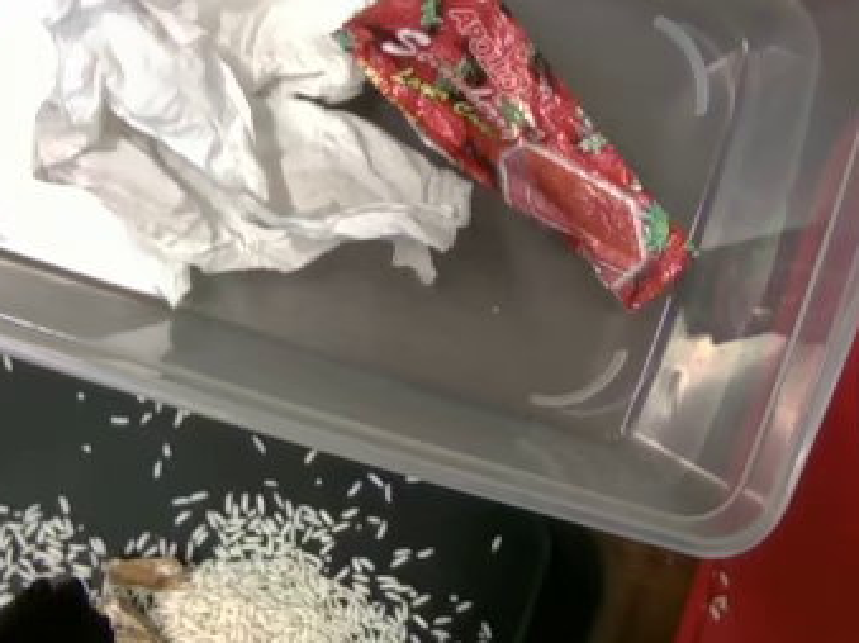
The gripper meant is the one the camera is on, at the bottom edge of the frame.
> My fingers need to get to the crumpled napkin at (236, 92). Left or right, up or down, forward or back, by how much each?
left 7.7 centimeters; up 3.0 centimeters; forward 17.4 centimeters
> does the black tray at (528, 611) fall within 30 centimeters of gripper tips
yes
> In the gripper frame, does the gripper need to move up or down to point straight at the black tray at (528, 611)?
down
